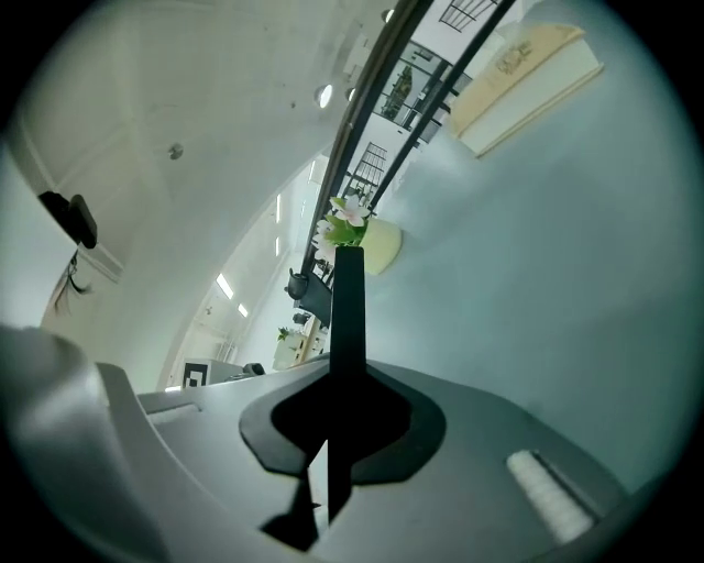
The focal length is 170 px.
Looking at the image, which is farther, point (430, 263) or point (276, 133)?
point (276, 133)

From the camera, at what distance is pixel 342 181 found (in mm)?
638

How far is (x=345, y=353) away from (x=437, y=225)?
0.815 feet

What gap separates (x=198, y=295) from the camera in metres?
1.562

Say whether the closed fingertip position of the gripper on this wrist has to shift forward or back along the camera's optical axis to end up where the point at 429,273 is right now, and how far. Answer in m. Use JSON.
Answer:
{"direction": "forward", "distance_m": 0.119}

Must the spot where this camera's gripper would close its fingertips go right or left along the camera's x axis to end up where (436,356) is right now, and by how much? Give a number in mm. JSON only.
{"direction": "right", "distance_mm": 97}

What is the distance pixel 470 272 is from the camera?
15.6cm

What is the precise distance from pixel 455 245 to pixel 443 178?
0.550ft

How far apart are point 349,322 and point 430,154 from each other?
0.483 meters

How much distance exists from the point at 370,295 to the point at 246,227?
2470 millimetres

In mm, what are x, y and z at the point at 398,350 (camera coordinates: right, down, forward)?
(68, 105, 223)

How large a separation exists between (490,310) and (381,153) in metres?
6.101

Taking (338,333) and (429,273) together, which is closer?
(338,333)

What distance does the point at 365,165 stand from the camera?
4.315 m

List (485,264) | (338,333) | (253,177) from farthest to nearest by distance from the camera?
(253,177) > (485,264) > (338,333)

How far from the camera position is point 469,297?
0.147 meters

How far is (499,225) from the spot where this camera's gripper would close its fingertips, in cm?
19.2

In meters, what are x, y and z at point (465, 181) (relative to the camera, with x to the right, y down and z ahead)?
(0.171, -0.142, 0.199)

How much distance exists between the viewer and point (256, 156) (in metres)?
2.363

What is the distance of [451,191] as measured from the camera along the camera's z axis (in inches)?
9.05

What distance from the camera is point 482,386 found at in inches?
3.78

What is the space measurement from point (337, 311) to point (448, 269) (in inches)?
6.65

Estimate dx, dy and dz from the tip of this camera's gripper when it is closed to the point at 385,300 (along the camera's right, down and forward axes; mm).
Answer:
(76, -5, 221)

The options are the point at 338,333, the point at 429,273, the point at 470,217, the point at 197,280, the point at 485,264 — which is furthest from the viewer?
the point at 197,280

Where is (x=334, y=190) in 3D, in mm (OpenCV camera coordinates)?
(-69, -370, 663)

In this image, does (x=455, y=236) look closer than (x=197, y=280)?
Yes

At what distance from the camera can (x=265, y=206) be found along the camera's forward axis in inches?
95.14
